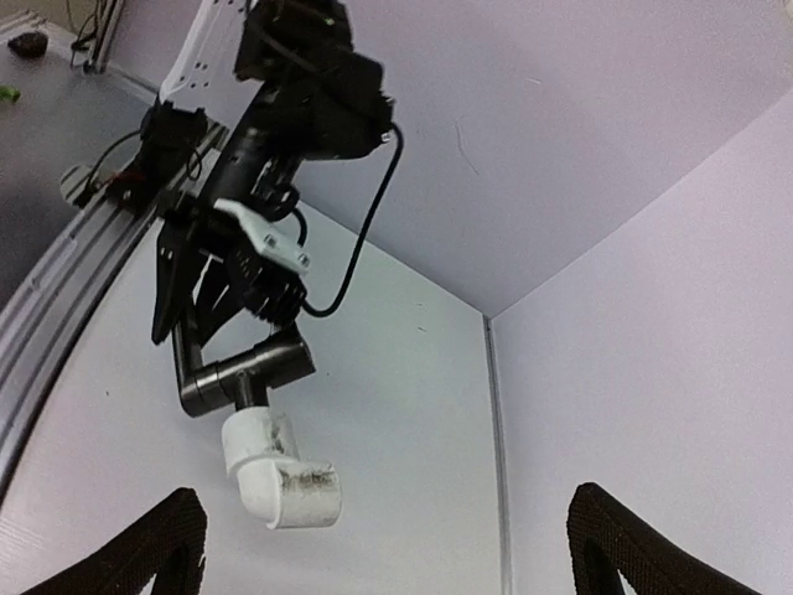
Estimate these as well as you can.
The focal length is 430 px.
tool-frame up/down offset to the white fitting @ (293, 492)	6.6 centimeters down
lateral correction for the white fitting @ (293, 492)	left
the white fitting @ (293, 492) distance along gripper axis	5.5 centimeters
